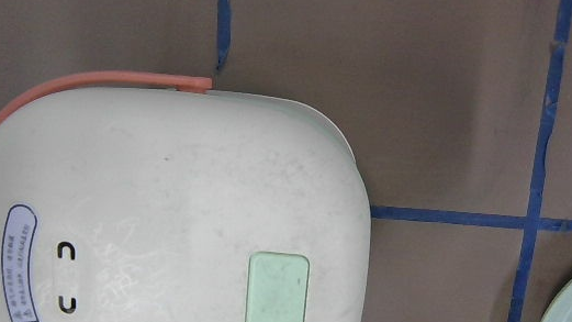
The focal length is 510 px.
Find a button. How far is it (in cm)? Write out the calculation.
Pixel: (276, 300)
Endpoints: (247, 298), (305, 303)
Span in the image = sqrt((305 - 247)^2 + (303 - 298)^2) = 58 px
Physical span: about 2.5 cm
Depth = focal length * physical span / span in the image = 510 * 2.5 / 58 = 22.0 cm
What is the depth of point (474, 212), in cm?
39.2
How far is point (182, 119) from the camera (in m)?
0.212
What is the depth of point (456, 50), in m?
0.366
